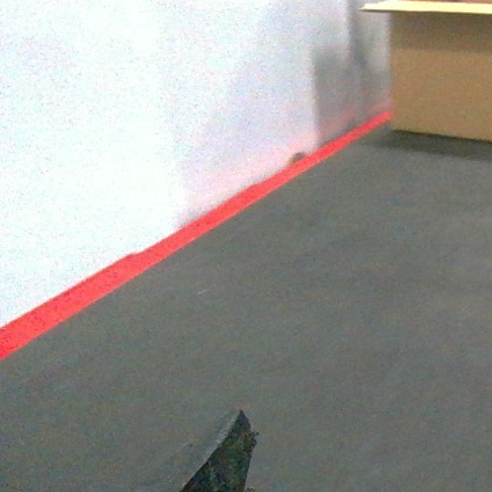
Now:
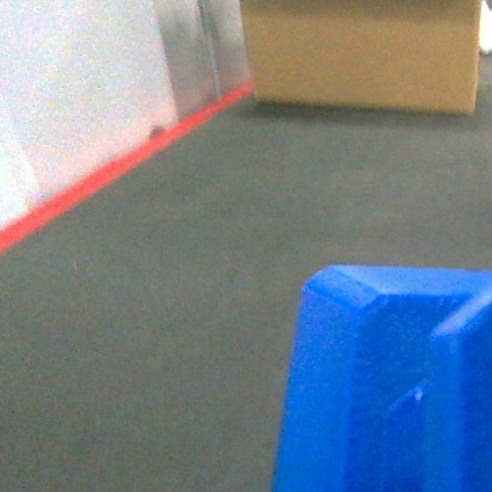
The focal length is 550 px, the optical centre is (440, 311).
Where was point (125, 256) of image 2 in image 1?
[244, 286]
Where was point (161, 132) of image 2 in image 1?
[302, 158]
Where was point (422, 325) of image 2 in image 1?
moved
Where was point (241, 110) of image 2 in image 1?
[378, 139]
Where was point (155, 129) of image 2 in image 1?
[296, 155]
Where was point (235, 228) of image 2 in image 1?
[350, 266]
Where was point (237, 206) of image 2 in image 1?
[356, 242]
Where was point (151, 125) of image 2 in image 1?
[293, 151]
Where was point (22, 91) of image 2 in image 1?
[183, 121]
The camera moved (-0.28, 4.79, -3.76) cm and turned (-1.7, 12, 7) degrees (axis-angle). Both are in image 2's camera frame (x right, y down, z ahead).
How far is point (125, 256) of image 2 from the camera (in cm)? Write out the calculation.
Same point in image 1: (244, 286)
Lens distortion: small
Corrected for the turn = (244, 286) rotated by (1.7, -12, -7) degrees = (98, 300)
Disparity in y = 300 - 256 = 44 px
Pixels from centre = 300 - 311 = -11 px
Depth = (focal length * move down - pixels from centre * move ahead) / disparity = (550 * 4.79 - (-11) * (-3.76)) / 44 = (2634.5 - 41.36) / 44 = 2593.14 / 44 = 58.9 cm
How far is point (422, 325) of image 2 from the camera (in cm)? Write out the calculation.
Same point in image 1: it moved, so can't triangulate
Depth by eye: about 7.5 cm
